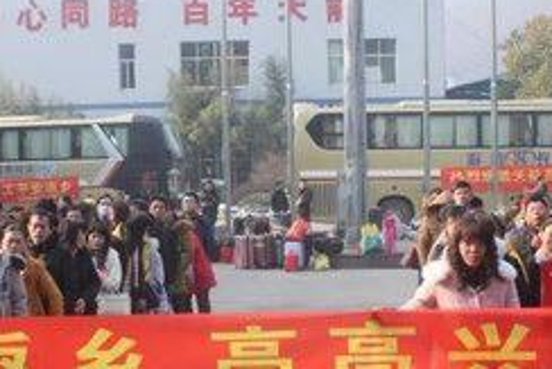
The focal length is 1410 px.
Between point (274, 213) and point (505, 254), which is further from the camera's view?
point (274, 213)

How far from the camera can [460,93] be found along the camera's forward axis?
58400 mm

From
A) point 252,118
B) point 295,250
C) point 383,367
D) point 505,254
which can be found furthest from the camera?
point 252,118

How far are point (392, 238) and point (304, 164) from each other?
8568 millimetres

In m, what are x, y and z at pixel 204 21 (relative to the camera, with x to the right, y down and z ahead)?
(-2.91, -6.61, 57.59)

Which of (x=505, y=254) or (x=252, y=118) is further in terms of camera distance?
(x=252, y=118)

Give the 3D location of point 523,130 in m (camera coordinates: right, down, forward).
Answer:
(6.09, -1.33, 35.02)

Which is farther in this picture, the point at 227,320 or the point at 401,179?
the point at 401,179

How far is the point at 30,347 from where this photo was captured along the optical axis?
23.7 feet

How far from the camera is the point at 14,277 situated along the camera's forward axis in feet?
29.5

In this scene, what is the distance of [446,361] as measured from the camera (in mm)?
7009

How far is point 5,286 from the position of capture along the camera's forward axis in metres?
8.97

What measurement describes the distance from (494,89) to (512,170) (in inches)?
226

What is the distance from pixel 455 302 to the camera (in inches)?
282

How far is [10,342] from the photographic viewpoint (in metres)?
7.23

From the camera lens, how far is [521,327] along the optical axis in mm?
6992

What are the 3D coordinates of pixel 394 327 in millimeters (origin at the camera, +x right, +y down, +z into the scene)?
(594, 713, 7036)

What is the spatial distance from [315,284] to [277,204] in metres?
9.18

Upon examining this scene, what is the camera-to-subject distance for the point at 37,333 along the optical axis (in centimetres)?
723

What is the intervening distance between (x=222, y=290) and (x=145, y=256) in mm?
8804

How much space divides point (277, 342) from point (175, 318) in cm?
54

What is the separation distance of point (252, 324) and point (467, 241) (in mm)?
1155

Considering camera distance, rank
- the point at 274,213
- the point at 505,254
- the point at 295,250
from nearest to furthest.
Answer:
the point at 505,254 < the point at 295,250 < the point at 274,213
